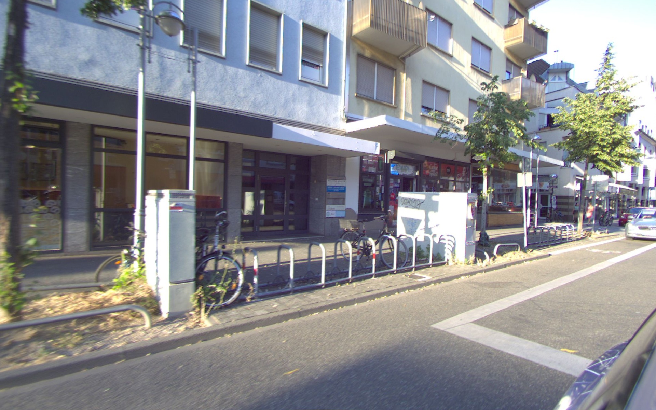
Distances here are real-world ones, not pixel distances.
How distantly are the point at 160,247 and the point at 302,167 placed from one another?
18.5 feet

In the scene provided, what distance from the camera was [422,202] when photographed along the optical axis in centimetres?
884

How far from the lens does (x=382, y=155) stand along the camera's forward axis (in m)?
13.3

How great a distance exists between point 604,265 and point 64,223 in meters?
12.4

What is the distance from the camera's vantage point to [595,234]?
15.9 m

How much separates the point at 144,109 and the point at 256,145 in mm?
4742

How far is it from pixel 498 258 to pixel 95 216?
9671mm

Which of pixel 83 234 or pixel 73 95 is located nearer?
pixel 73 95

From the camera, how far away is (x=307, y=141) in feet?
30.4

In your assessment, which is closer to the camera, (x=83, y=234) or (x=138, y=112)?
(x=138, y=112)

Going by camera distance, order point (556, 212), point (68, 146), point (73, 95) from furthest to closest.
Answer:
point (556, 212), point (68, 146), point (73, 95)

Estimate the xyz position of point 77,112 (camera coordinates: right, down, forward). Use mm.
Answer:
(-4650, -1600, 6407)

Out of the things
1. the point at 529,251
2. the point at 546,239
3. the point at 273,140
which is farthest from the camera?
the point at 546,239

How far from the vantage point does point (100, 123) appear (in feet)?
24.6

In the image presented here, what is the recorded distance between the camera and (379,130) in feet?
40.1

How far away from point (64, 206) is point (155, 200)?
18.2 feet

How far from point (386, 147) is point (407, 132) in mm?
1277

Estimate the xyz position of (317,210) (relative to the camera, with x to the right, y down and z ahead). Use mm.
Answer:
(-227, 315, 11966)

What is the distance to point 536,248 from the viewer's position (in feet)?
34.5

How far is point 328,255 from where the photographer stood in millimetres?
8286

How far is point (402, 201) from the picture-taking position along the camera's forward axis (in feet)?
30.6

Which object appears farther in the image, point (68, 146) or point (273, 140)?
point (273, 140)

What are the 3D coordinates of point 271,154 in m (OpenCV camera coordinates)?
(-1.91, -1.66, 12.52)
